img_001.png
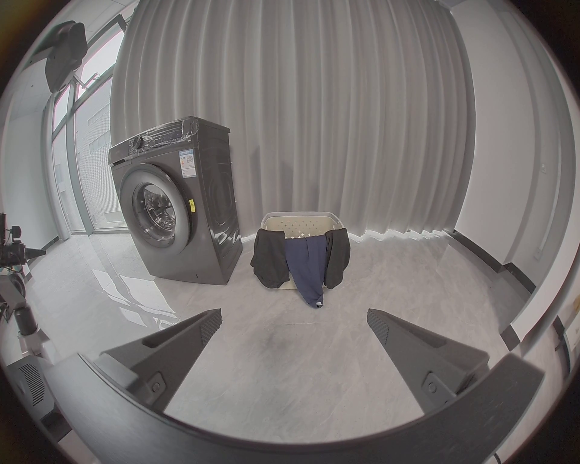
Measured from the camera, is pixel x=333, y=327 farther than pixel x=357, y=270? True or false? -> False
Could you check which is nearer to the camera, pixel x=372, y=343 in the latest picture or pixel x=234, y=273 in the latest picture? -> pixel x=372, y=343 in the latest picture
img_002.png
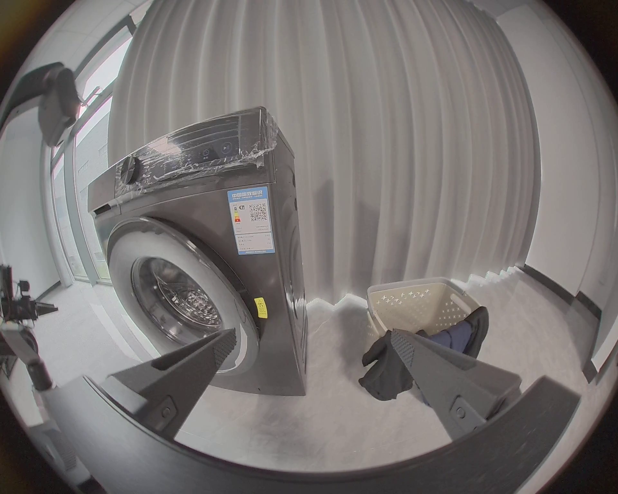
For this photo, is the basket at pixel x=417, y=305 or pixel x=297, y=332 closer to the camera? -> pixel x=297, y=332
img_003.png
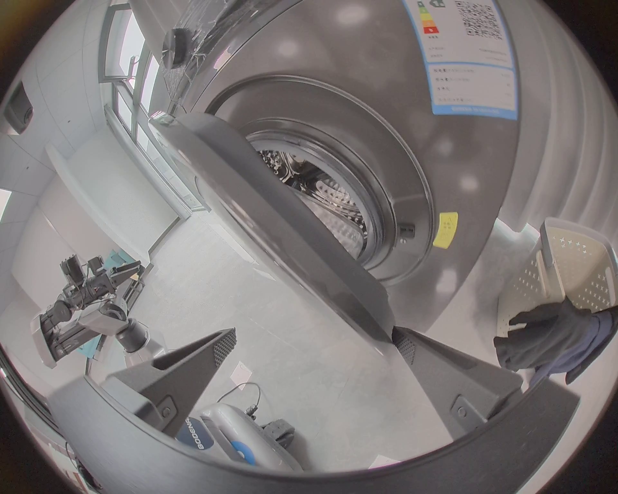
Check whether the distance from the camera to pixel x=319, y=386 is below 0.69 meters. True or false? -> True
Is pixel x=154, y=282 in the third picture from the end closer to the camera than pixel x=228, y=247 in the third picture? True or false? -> True
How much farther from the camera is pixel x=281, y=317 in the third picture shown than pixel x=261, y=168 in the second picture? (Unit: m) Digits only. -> 0.491
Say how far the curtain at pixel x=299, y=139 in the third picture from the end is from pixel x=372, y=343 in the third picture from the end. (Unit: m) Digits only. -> 1.199
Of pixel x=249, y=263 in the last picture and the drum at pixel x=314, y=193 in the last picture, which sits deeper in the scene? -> pixel x=249, y=263 in the last picture
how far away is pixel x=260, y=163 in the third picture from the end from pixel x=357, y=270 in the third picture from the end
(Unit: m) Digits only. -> 0.956
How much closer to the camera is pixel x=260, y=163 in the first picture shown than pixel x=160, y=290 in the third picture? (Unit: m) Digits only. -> 0.454
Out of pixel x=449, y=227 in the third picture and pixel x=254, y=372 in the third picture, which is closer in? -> pixel x=449, y=227 in the third picture
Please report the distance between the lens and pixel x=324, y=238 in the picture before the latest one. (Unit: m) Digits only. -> 0.868
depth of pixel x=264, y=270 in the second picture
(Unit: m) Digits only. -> 0.296
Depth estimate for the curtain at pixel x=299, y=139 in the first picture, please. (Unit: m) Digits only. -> 0.956
